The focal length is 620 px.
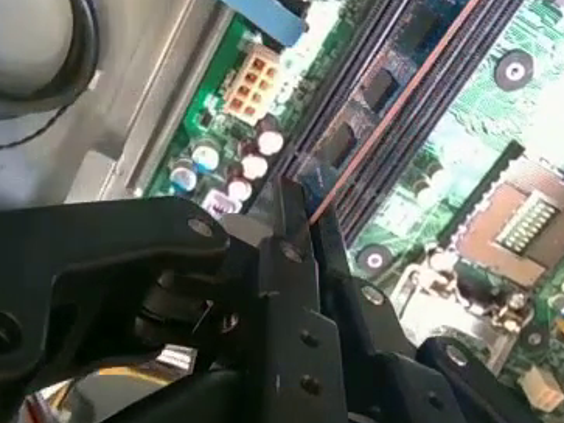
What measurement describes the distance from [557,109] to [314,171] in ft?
0.279

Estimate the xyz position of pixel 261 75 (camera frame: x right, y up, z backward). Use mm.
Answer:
(-6, 37, -171)

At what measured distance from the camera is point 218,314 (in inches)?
4.33

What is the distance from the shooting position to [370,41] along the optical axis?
17.3 centimetres

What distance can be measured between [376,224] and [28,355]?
0.503 feet

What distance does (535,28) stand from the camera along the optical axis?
18.0 cm

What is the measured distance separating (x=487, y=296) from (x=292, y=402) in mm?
161

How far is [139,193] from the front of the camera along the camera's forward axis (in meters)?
0.204

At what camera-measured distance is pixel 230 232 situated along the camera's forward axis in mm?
125

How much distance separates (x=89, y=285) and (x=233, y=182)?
0.100 metres

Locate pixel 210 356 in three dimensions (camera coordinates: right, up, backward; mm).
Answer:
(-13, -26, -108)

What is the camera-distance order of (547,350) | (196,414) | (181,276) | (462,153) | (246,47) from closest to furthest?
(196,414) → (181,276) → (246,47) → (462,153) → (547,350)

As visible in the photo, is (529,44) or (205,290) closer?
(205,290)

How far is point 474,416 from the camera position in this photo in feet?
0.336

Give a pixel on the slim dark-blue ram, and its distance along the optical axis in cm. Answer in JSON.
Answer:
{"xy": [437, 36], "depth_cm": 13.9}

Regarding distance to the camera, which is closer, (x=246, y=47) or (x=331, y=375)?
(x=331, y=375)

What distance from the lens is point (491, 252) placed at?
21.3cm

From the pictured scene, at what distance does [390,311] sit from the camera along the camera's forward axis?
0.122 m
